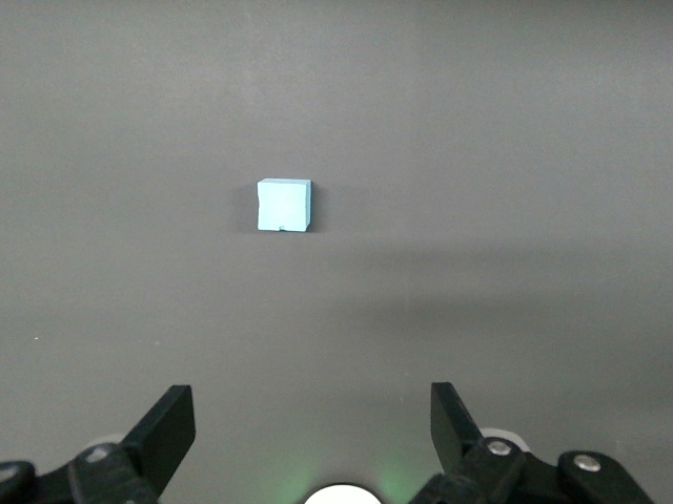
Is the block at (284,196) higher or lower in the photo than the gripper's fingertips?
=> higher
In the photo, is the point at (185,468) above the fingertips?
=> no
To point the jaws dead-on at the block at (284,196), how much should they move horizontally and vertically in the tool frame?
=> left 5.8 centimeters and up 10.5 centimeters
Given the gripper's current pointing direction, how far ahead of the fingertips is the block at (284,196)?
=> approximately 34.5 centimeters
